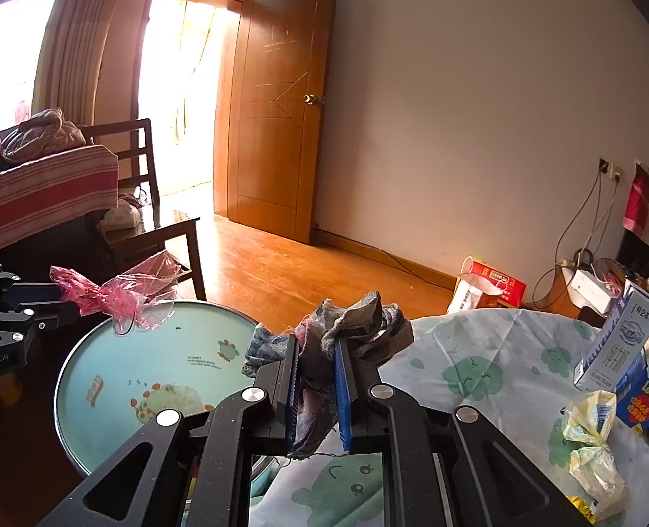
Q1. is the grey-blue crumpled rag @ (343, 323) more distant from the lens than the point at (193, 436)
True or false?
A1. true

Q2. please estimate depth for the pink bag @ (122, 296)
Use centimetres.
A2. 13.3 cm

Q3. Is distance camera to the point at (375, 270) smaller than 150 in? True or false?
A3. true

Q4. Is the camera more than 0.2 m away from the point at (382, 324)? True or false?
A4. false

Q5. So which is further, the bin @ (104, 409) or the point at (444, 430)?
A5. the bin @ (104, 409)

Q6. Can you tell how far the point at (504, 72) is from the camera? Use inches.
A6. 38.7 in

